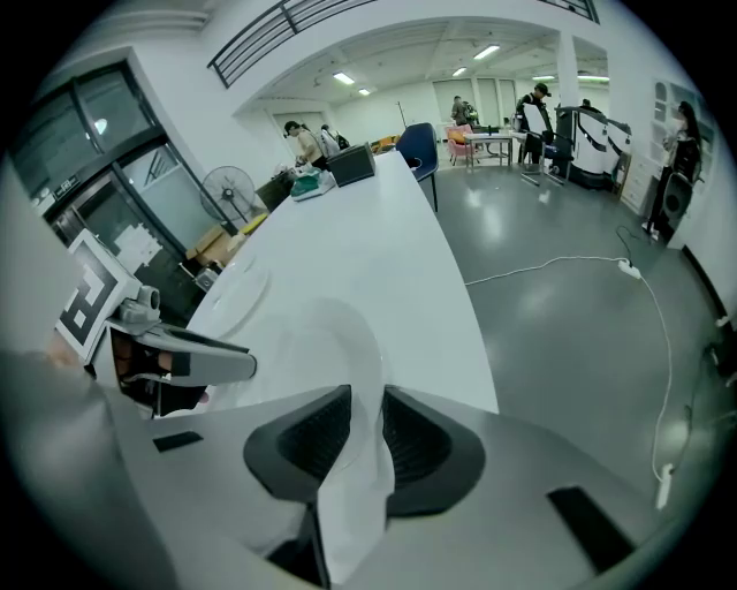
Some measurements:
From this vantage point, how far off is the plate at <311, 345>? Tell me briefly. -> Looks like 14 cm.
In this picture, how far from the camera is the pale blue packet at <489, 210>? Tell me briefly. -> I don't see any pale blue packet in this image.
